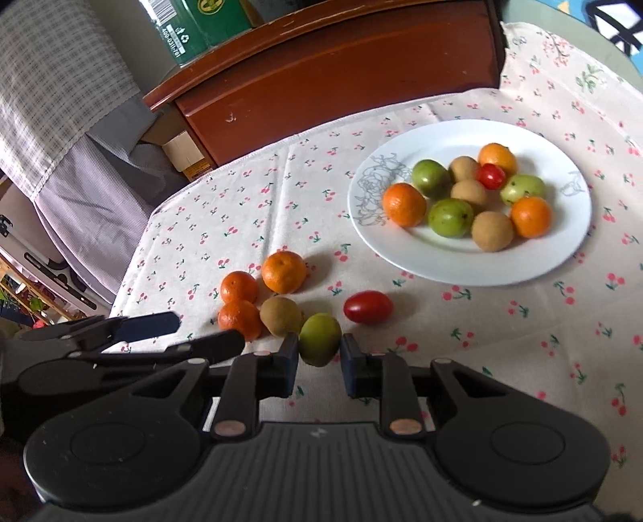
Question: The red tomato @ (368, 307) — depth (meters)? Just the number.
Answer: 0.175

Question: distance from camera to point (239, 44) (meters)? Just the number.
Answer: 0.261

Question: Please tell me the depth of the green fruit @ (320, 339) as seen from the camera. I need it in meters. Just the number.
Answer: 0.138

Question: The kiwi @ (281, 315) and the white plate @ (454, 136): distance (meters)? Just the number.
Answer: 0.238

